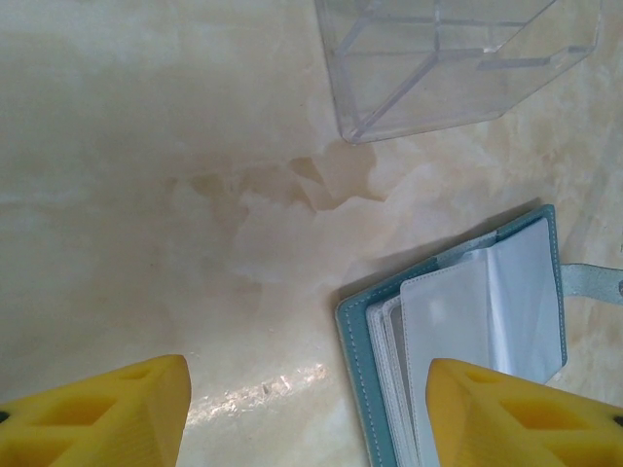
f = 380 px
### How much farther away does the point at (412, 395) sit than the marbled tabletop at (145, 195)?
Options: 5 cm | 8 cm
5 cm

